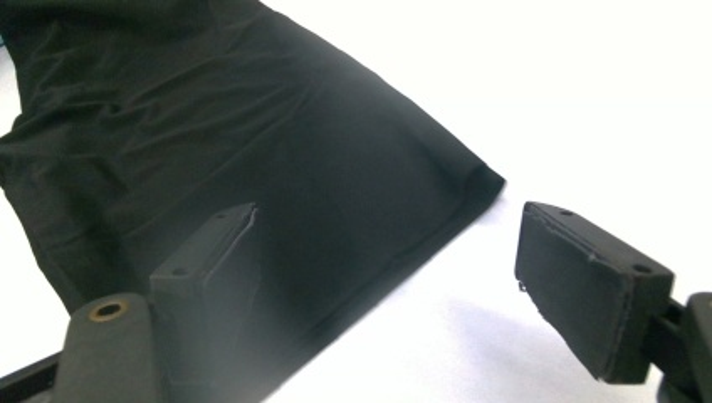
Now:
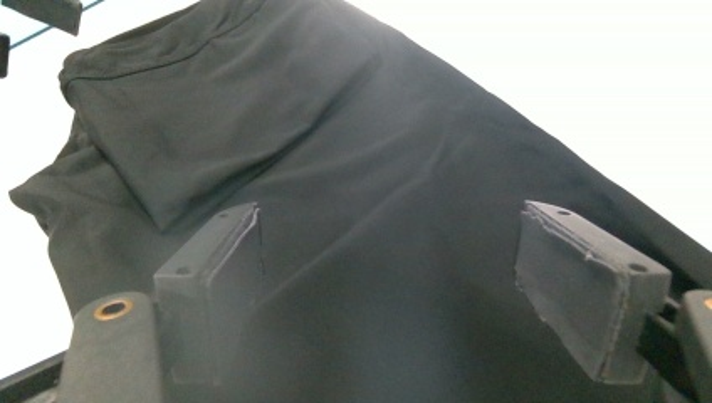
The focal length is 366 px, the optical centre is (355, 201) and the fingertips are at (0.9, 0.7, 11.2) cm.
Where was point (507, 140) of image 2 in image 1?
[367, 100]
